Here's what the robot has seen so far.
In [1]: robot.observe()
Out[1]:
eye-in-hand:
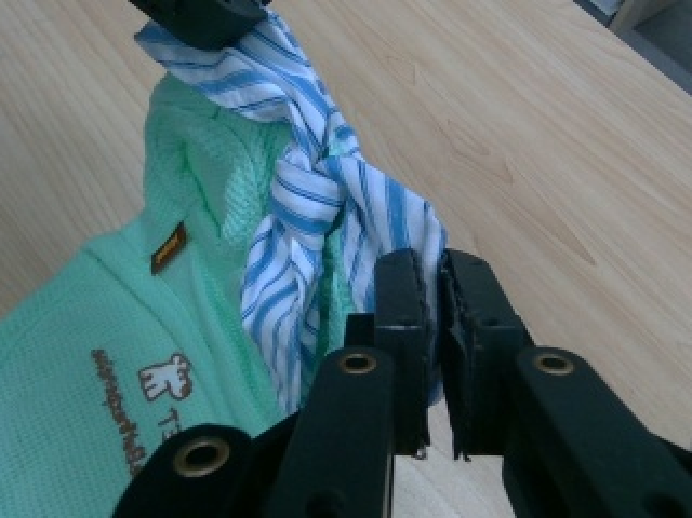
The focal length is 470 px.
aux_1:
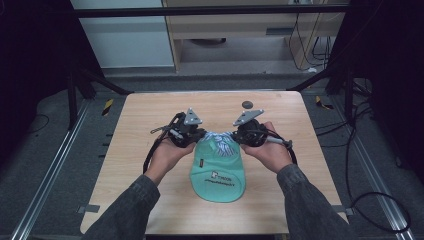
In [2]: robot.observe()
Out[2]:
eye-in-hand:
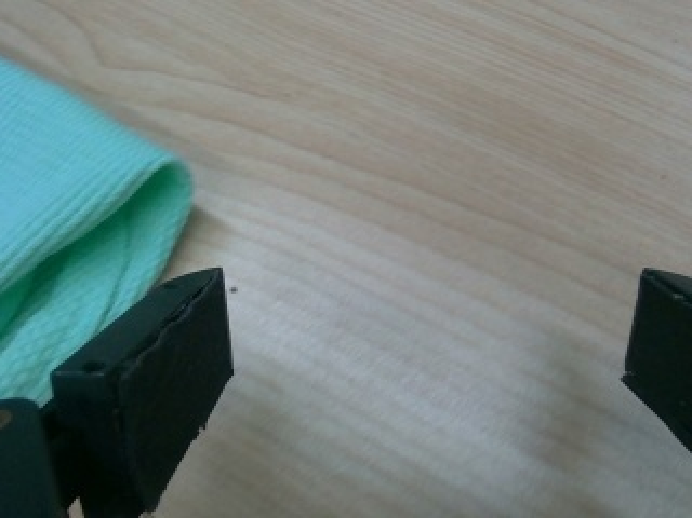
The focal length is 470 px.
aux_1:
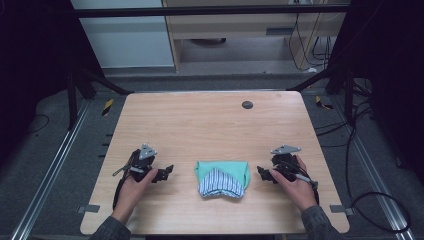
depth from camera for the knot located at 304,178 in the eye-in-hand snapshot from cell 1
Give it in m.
That's 0.101 metres.
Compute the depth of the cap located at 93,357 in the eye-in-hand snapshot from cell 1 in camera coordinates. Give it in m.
The camera is 0.227 metres from the cap located at 93,357 in the eye-in-hand snapshot from cell 1.
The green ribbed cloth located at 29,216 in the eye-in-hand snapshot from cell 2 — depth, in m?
It's 0.119 metres away.
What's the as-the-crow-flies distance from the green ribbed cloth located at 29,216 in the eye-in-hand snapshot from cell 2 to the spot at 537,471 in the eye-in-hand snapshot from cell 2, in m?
Close to 0.132 metres.
